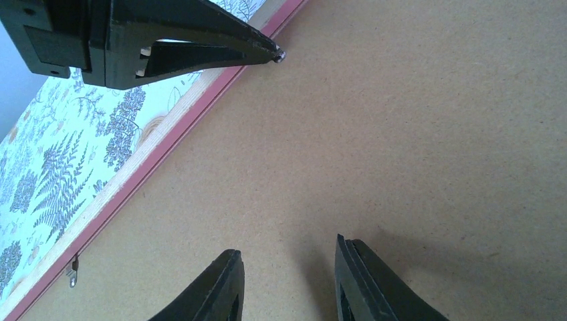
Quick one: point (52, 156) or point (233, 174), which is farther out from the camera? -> Point (52, 156).
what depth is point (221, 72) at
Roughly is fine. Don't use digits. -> One hundred sixty-two millimetres.
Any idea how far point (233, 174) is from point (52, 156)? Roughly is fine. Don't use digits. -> Two hundred ninety-six millimetres.
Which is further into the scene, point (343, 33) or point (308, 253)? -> Point (343, 33).
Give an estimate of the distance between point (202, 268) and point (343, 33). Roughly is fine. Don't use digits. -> One hundred twenty-nine millimetres.
